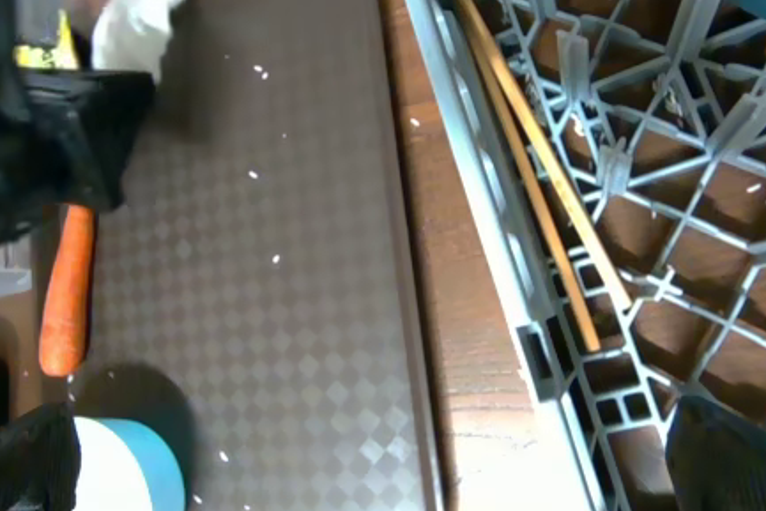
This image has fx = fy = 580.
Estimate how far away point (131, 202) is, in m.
0.423
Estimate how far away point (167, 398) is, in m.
0.396
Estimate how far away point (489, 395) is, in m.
0.321
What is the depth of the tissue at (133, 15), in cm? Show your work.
Actual span ≈ 5.1 cm
Opposite edges: (103, 7), (171, 27)
Span in pixels = √((171 − 103)² + (27 − 7)²) = 71 px
Depth = focal length × actual span / span in pixels = 580 × 5.1 / 71 = 41.7 cm
